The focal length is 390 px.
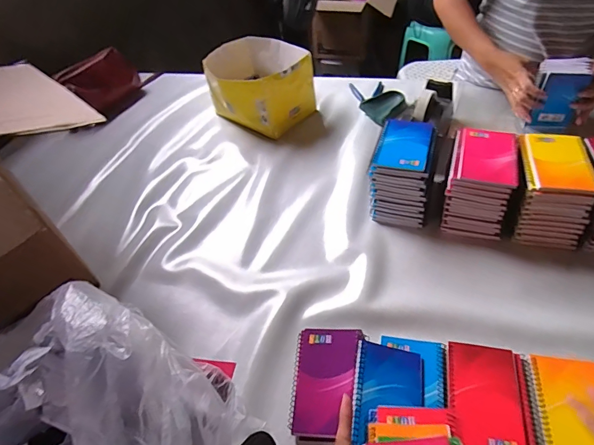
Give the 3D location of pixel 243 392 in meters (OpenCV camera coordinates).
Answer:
(-0.066, 0.216, 0.514)

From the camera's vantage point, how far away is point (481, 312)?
0.537 metres

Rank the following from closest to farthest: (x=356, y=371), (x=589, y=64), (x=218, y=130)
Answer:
(x=356, y=371) < (x=589, y=64) < (x=218, y=130)

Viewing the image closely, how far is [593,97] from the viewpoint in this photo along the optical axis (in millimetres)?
710

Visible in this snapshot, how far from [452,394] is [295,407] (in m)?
0.192

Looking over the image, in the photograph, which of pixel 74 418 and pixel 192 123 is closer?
pixel 74 418

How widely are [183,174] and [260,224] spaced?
223 mm

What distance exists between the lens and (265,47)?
949mm

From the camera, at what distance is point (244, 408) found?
49.1 centimetres

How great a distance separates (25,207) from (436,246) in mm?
559

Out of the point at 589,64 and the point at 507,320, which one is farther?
the point at 589,64

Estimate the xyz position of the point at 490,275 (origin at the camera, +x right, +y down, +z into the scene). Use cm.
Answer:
(29.6, 8.1, 57.9)

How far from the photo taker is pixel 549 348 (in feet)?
1.618

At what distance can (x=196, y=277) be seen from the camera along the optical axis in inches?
25.91

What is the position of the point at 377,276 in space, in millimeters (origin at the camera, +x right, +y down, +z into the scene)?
(124, 83, 594)

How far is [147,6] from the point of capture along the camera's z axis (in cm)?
168.1

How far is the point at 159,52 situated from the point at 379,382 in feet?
6.034

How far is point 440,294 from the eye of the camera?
0.562 m

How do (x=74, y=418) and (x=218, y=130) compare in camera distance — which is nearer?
(x=74, y=418)

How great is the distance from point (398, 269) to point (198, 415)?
34.0 centimetres

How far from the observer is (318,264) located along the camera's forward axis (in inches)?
25.02

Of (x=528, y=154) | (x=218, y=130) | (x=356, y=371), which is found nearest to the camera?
(x=356, y=371)

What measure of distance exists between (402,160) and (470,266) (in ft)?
0.646
